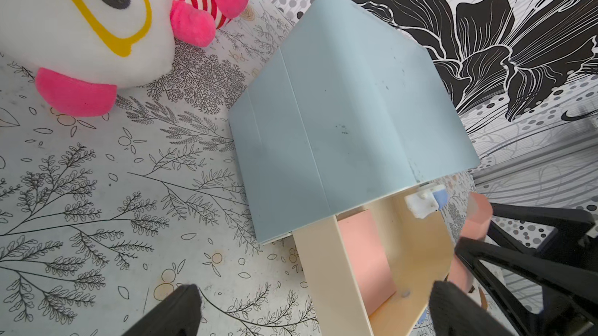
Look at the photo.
**For the gripper to line up with the plush toy located at [85, 2], what vertical move in the end effector's frame is needed?**
Looks like 0.095 meters up.

**Tell me the sideways distance I'd have to cover to line up with the plush toy located at [85, 2].**
It comes to 0.136 meters to the left.

**Would moving the gripper 0.059 meters in its pointing direction leave it still before the plush toy located at [85, 2]? Return a boolean.**
true

